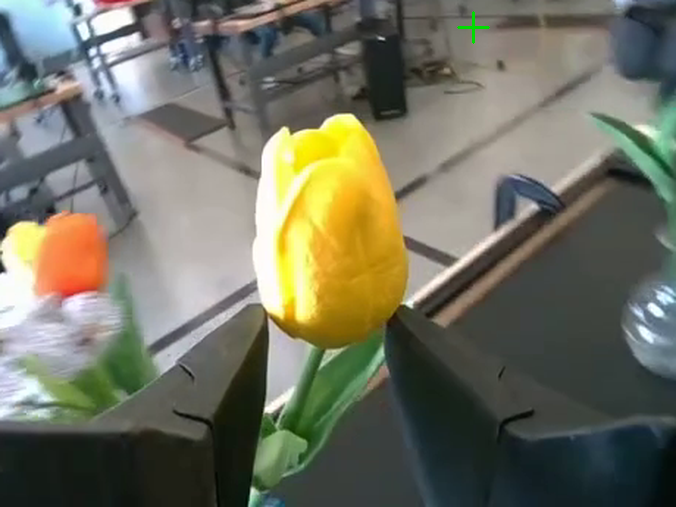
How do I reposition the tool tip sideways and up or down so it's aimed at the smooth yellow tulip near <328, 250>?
Translate 0 cm to the left and 2 cm up.

